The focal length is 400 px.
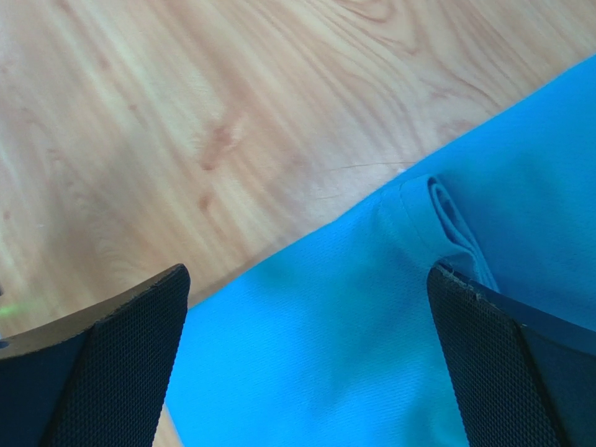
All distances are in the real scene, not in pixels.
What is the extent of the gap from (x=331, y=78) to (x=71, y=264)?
0.226 m

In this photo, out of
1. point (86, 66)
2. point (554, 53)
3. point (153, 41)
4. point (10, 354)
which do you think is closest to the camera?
point (10, 354)

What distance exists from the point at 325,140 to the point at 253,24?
0.220 ft

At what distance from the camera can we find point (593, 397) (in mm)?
60

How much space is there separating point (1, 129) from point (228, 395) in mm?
271

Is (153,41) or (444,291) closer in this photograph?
(444,291)

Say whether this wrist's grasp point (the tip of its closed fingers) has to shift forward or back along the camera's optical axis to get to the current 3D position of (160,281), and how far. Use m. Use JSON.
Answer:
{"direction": "back", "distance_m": 0.025}

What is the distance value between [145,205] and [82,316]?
0.150 meters

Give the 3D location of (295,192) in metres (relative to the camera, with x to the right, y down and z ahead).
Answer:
(-0.001, -0.015, 0.186)

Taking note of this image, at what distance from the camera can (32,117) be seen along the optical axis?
0.289 metres

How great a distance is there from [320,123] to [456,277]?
9.0 cm

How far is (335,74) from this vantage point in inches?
6.70

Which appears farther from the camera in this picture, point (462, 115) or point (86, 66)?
point (86, 66)

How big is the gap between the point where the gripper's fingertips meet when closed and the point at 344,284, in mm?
24

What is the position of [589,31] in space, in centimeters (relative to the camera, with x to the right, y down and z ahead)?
(9.4, -6.2, 12.4)

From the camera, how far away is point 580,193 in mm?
124

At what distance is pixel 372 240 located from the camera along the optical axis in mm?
158

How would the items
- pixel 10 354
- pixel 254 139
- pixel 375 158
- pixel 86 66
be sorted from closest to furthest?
pixel 10 354 → pixel 375 158 → pixel 254 139 → pixel 86 66

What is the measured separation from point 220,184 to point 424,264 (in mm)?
113

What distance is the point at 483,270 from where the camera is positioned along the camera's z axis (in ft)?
0.448

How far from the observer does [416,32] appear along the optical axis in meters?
0.152

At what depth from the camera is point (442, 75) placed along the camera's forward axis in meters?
0.148

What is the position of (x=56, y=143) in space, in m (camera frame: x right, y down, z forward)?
(-0.166, -0.055, 0.278)

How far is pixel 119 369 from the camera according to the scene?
0.318 feet

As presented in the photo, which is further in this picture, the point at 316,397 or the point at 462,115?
the point at 316,397

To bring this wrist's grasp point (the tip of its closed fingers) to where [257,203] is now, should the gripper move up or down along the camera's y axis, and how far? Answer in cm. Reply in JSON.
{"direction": "up", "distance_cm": 2.7}

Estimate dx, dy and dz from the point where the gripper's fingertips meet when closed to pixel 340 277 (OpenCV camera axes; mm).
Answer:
(13, 6, 18)
